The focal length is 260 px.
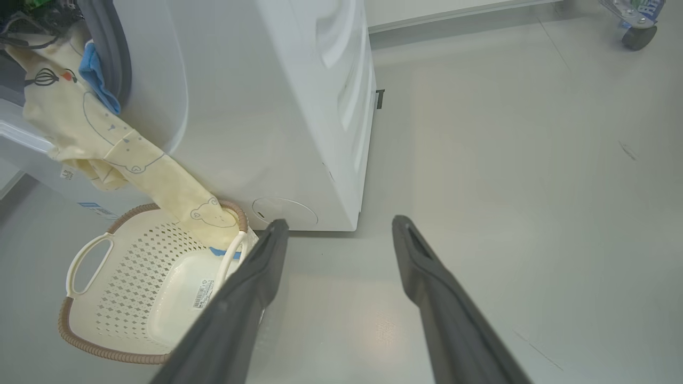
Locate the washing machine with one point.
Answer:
[277, 106]

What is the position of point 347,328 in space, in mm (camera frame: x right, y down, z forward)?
(9, 203, 380)

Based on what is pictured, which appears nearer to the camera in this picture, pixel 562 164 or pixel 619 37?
pixel 562 164

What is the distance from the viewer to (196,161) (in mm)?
336

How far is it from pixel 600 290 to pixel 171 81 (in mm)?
565

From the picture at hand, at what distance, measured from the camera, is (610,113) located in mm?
468

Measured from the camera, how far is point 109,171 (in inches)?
12.29

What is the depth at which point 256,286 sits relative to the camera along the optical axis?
2.94 inches

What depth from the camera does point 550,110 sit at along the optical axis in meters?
0.508

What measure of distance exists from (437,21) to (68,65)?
32.85 inches

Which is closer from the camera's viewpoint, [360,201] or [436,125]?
[360,201]

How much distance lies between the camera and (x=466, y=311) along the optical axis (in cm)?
6.7

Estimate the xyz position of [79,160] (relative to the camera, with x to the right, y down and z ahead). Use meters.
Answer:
(-0.309, -0.034, 0.295)

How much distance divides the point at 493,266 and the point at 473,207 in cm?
10.2

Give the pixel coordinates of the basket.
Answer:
(123, 288)

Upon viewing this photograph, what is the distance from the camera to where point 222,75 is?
22.5 cm

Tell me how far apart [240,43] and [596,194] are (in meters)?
0.527

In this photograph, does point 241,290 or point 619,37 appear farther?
point 619,37

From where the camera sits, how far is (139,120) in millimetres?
319
